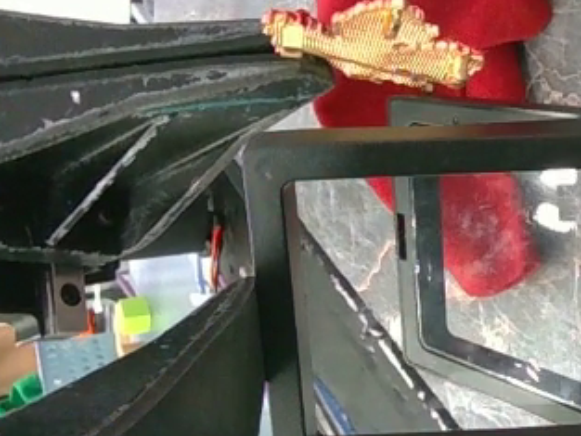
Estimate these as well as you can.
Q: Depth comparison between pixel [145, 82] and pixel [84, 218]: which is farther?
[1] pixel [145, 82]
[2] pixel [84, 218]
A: 2
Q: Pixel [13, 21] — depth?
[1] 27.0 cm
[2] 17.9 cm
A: 2
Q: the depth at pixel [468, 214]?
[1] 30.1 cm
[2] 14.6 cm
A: 2
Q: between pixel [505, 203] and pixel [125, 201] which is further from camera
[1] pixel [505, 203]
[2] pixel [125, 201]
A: 2
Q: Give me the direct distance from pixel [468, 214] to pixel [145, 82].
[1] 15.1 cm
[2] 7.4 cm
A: 2
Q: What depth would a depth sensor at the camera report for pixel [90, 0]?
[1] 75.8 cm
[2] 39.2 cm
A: 1
